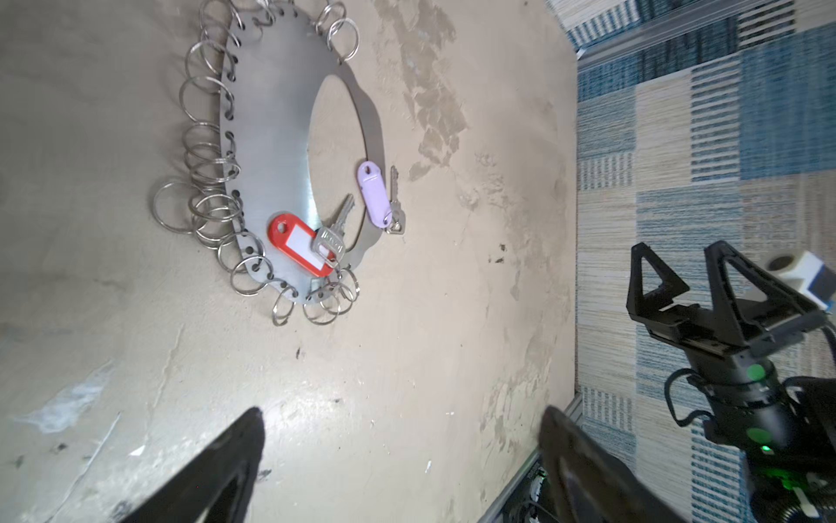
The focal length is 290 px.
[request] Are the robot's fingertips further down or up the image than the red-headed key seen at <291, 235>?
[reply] Down
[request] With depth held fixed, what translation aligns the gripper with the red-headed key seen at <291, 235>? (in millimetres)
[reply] Left 69 mm, up 16 mm
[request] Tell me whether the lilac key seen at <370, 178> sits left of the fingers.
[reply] Yes
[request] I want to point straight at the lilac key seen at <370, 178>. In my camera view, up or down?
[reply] Up
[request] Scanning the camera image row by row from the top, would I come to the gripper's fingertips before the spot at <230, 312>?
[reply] No
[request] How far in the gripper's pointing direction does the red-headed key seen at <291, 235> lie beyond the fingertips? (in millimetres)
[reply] ~102 mm
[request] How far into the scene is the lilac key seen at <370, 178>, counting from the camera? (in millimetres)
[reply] ~222 mm
